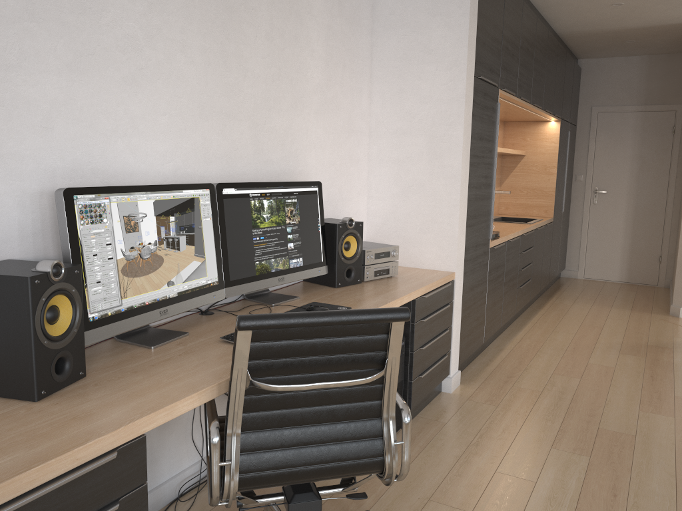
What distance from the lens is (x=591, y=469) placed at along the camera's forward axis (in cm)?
273

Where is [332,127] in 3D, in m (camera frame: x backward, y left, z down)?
(-3.27, 0.05, -0.71)

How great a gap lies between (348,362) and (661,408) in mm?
2649

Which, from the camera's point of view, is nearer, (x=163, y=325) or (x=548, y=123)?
(x=163, y=325)

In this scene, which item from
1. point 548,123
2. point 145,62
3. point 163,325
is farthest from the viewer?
point 548,123

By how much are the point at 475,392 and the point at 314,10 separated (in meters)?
2.38

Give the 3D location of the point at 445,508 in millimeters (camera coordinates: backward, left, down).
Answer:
(-2387, -421, 1024)

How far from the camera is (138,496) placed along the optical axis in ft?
4.73

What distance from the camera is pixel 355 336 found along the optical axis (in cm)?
161

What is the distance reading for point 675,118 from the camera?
6792 mm

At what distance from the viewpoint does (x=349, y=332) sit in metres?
1.59

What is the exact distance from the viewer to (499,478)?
8.63 ft

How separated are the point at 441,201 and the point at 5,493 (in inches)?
109

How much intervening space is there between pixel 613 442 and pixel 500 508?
958 mm

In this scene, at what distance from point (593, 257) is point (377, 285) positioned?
17.2 feet

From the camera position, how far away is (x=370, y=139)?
3.67 metres

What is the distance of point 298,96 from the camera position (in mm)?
2947

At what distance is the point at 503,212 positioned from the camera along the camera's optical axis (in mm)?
6649

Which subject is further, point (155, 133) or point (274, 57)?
point (274, 57)

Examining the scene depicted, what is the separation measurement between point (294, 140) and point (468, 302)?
1620 millimetres

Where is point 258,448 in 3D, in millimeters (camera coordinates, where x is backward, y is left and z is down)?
(-1650, 230, 540)

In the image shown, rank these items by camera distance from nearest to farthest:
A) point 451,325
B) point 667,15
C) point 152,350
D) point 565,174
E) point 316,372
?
point 316,372, point 152,350, point 451,325, point 667,15, point 565,174

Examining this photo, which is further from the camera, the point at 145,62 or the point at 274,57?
the point at 274,57
